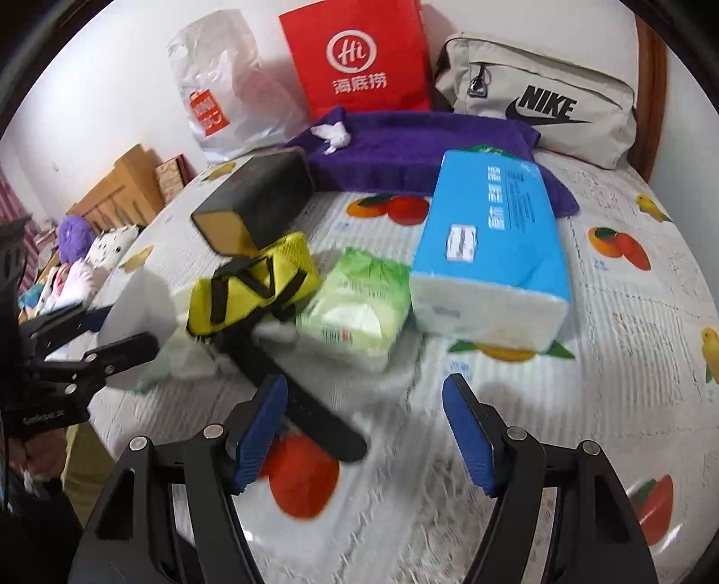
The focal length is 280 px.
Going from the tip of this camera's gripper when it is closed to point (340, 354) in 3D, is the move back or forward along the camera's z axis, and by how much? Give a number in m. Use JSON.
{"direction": "forward", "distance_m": 0.023}

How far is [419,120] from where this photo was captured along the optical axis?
368mm

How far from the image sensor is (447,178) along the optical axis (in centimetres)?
18.3

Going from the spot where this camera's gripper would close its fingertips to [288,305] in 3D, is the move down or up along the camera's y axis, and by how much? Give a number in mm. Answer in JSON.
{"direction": "up", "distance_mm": 37}

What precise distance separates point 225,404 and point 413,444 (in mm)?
128

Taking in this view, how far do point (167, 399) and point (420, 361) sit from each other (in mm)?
203

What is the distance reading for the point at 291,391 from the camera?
15.5cm

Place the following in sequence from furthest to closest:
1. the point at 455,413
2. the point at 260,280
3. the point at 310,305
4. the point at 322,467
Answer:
1. the point at 260,280
2. the point at 310,305
3. the point at 322,467
4. the point at 455,413

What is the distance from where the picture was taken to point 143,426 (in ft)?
0.535

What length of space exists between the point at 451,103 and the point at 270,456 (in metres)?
0.549

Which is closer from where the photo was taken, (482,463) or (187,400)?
(482,463)

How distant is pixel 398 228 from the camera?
0.245 m

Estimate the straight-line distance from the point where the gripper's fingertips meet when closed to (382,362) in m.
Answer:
0.023

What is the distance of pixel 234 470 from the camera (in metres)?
0.060

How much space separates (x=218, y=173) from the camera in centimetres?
45.1

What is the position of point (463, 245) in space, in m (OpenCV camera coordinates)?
(0.051, -0.032, 0.138)

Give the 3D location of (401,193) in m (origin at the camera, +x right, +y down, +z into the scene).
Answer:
(0.038, -0.118, 0.274)

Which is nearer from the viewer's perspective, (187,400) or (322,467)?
(322,467)

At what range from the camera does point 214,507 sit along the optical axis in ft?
0.142

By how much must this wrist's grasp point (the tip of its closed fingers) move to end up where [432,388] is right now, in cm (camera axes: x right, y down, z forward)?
(3.8, 1.2, 2.4)

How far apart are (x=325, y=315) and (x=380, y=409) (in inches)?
2.49

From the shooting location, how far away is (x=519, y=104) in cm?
28.2

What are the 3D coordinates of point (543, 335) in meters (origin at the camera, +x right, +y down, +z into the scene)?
(0.103, 0.017, 0.136)

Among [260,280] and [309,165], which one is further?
[309,165]

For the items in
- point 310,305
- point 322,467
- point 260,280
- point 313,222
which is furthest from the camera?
point 313,222

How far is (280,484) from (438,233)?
0.565ft

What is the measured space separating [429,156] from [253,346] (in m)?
0.308
